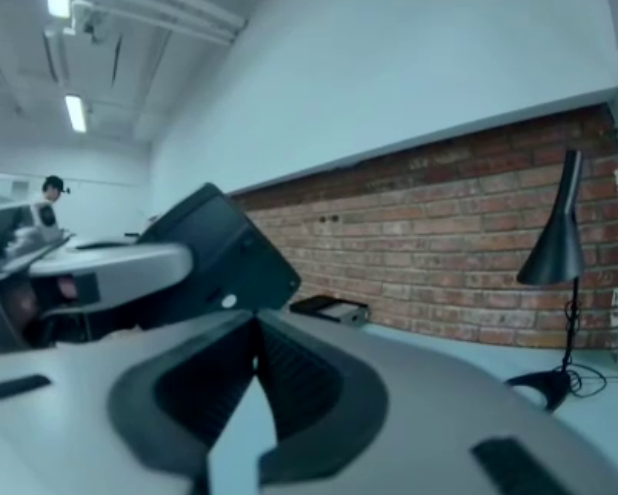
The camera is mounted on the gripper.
What's the as-the-crow-flies distance from the calculator at column 214, row 248 to the spot at pixel column 71, row 303 (inches)? Number only. 4.0
So how far away from us is the calculator at column 214, row 248 in this picture (inches)? Number only. 6.2
Say whether the spot at pixel column 71, row 303 sits closer to the lens than the spot at pixel column 274, row 23 does. Reply YES or NO. YES
